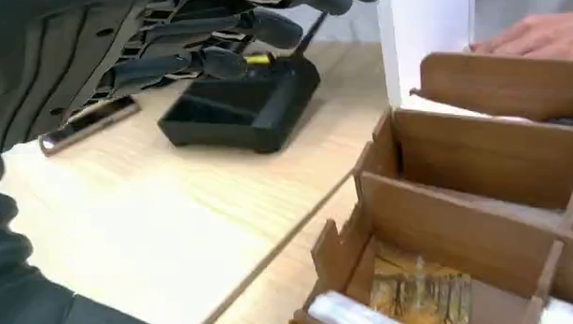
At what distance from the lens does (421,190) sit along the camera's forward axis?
0.197 metres

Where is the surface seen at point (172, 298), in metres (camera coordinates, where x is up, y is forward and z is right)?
(-0.107, 0.313, -0.090)

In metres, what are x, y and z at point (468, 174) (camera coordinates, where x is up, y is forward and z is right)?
(-0.007, 0.225, 0.101)

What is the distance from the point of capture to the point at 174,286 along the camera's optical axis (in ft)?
1.059

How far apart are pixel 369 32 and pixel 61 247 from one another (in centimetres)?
51.1

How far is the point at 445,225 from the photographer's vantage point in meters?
0.198

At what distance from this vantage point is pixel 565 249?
0.161m

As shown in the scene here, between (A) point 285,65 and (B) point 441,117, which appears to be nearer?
(B) point 441,117

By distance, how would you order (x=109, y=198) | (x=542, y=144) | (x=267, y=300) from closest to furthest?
1. (x=542, y=144)
2. (x=267, y=300)
3. (x=109, y=198)

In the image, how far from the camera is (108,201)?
0.462m

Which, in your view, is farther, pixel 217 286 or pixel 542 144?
pixel 217 286

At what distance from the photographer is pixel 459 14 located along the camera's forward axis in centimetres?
48.9

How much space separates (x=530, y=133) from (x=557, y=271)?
0.063 metres

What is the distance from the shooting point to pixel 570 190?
0.635 ft

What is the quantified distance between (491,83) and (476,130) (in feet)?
0.098

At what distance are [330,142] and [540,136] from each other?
0.268m

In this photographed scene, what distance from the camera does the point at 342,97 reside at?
53.1 cm

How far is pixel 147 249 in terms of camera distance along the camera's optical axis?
0.371m

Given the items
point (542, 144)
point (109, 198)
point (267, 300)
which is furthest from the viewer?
point (109, 198)

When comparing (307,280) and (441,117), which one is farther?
(307,280)

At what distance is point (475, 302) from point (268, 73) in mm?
356

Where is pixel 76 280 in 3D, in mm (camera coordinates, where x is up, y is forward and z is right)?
(-106, 356, -188)

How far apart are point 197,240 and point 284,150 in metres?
0.146
